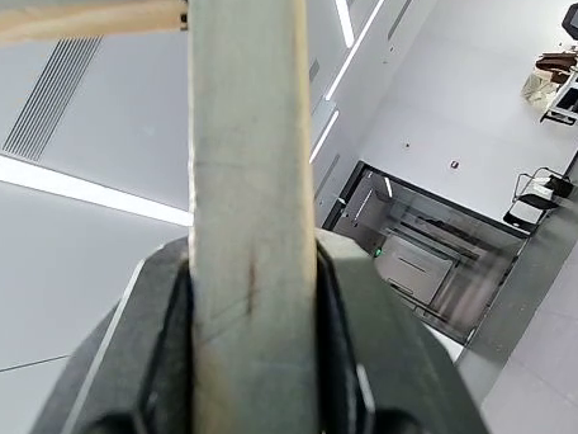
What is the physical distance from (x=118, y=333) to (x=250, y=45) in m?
0.056

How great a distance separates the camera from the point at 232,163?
71 mm

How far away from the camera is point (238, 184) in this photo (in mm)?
70

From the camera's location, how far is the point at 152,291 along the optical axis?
0.064 metres

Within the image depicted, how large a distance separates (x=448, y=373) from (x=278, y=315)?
2.8cm

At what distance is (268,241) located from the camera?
67mm

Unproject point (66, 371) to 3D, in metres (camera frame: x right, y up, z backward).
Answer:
(-0.032, -0.022, -0.055)

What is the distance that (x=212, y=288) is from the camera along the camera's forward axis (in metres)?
0.066

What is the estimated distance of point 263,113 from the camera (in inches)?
2.84

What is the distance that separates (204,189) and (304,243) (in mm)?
20

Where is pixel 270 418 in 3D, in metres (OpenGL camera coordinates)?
(-0.003, -0.034, -0.063)

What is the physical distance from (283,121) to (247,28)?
19 mm

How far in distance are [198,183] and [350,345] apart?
3.9 centimetres

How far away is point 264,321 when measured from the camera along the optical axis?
65mm

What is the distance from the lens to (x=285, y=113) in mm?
72

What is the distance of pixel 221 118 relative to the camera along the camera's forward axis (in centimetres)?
7.2

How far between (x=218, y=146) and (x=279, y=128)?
0.038ft

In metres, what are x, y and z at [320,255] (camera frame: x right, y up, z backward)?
(0.006, -0.007, -0.072)
